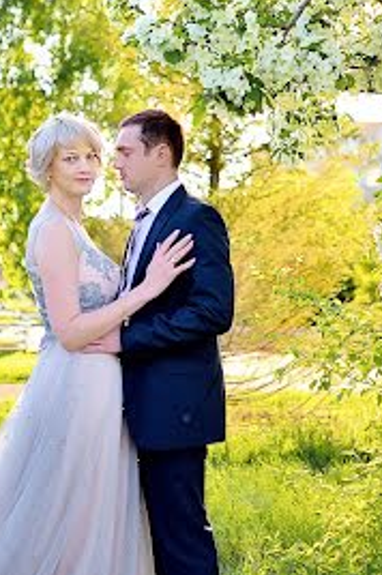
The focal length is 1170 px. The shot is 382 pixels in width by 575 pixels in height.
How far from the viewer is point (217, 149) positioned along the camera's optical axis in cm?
1115

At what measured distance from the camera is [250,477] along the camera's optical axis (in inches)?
286

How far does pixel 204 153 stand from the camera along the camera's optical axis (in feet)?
36.9

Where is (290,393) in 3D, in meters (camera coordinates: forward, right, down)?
(11.06, 0.92, 0.97)

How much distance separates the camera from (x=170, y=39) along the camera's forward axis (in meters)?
3.07

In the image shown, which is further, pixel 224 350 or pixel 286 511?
pixel 224 350

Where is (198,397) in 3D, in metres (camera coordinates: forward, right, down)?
(4.07, 0.02, 0.37)

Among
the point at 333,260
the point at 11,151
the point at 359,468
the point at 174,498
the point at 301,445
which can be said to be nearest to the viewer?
the point at 174,498

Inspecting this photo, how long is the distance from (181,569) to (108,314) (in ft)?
2.99

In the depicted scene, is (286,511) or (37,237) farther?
(286,511)

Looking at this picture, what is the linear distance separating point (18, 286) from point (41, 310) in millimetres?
14754

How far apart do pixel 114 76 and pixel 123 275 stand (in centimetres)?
1123

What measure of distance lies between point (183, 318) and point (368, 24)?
1.26 metres

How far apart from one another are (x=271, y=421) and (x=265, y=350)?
100cm

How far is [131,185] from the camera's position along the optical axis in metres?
4.26

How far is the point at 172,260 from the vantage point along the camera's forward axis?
4006mm

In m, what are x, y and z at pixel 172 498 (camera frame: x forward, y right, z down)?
(4.16, -0.07, 0.73)

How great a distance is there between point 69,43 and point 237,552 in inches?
477

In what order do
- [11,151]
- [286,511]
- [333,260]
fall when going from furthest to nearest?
[11,151], [333,260], [286,511]

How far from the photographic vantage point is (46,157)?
427cm

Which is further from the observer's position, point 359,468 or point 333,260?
point 333,260

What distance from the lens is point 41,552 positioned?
163 inches

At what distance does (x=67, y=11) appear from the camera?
16784 mm
